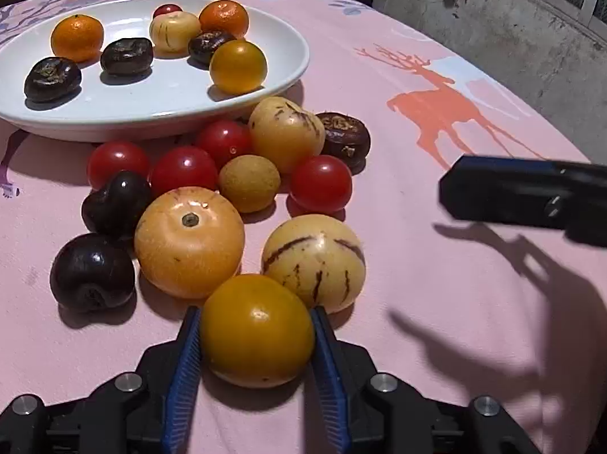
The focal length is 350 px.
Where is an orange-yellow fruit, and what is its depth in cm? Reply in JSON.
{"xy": [255, 327], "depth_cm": 9.8}
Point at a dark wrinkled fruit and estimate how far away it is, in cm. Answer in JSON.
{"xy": [93, 276], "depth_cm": 11.4}
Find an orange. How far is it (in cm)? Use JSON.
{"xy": [223, 13], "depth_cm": 26.0}
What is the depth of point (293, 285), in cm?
11.8
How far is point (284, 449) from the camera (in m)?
0.100
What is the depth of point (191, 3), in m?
0.309
